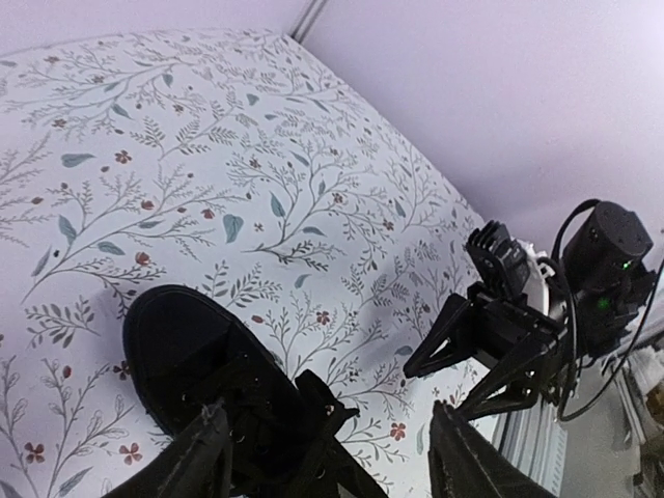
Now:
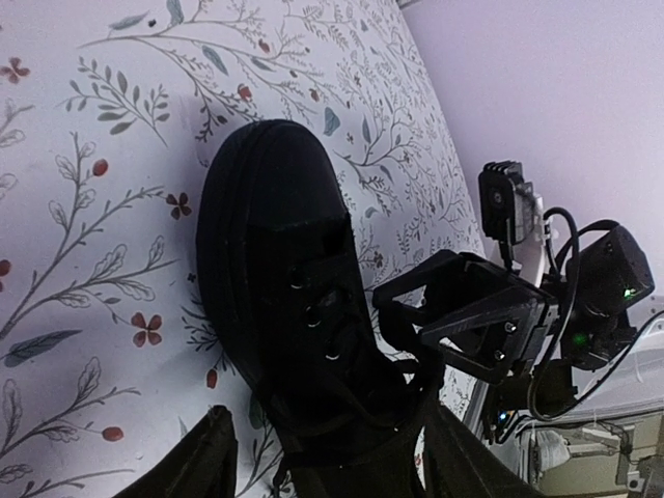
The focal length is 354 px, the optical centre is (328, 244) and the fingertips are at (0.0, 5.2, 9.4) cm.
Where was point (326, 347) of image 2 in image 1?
[230, 436]
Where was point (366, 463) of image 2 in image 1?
out of view
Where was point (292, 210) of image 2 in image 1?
[176, 352]
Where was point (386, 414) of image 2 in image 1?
[285, 473]
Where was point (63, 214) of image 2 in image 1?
[58, 407]
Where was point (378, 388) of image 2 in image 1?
[285, 451]
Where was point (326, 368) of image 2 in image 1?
[233, 452]
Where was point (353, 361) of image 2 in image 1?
[257, 438]
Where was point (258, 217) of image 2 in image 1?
[152, 369]
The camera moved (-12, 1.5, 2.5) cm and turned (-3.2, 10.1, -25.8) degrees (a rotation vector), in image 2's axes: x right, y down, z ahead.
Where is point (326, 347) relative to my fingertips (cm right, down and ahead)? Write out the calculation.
Same point in image 1: (230, 436)
Lens distortion: too large to triangulate
Depth by eye ≈ 13.6 cm
Right of the camera = (x − centre x) × depth ÷ focal length = (326 − 328) × 13.6 ÷ 354 = -0.1 cm
Down from the camera = (y − centre y) × depth ÷ focal length = (347 − 244) × 13.6 ÷ 354 = 4.0 cm
From the fingertips = (right, down, depth) − fingertips = (-0.1, 4.0, 13.6) − (0.0, 5.2, 9.4) = (-0.1, -1.2, 4.2) cm
Between the fingers? no
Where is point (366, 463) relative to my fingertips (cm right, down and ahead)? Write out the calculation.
Same point in image 1: out of view, so can't triangulate
Depth by eye ≈ 13.0 cm
Right of the camera ≈ 1.6 cm
Down from the camera ≈ 9.3 cm
From the fingertips = (right, down, depth) − fingertips = (1.6, 9.3, 13.0) − (0.0, 5.2, 9.4) = (1.6, 4.1, 3.6) cm
Between the fingers? no
